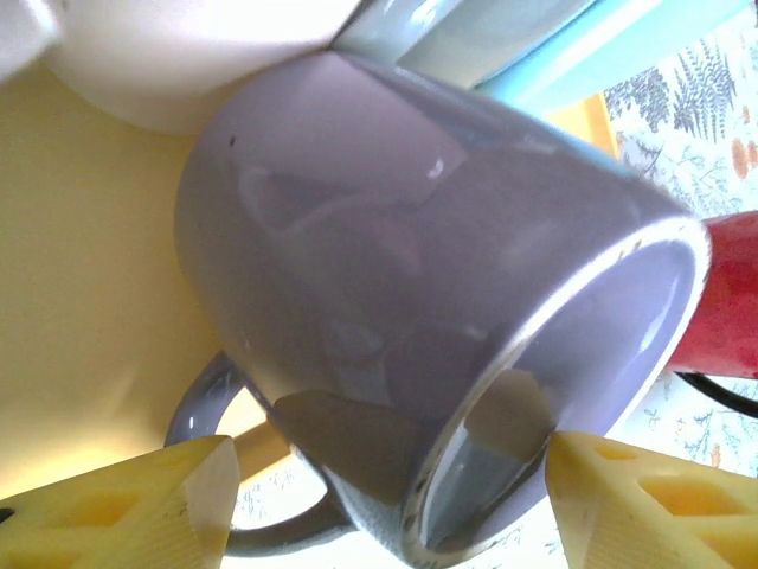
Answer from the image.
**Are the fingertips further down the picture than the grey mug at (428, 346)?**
Yes.

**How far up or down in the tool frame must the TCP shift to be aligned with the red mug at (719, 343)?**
For the arm to point straight at the red mug at (719, 343), its up/down shift in gripper coordinates is 5.2 cm down.

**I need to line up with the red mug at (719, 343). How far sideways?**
Relative to the jaws, the side-to-side position of the red mug at (719, 343) is 16.3 cm right.

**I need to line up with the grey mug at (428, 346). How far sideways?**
Relative to the jaws, the side-to-side position of the grey mug at (428, 346) is 0.4 cm right.

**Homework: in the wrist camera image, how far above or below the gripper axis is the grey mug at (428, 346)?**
In the wrist camera image, the vertical offset of the grey mug at (428, 346) from the gripper's pointing line is 3.8 cm up.

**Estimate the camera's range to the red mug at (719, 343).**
Along the camera's viewing axis, the red mug at (719, 343) is 22.4 cm out.

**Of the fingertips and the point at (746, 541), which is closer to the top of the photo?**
The fingertips are closer to the top edge than the point at (746, 541).

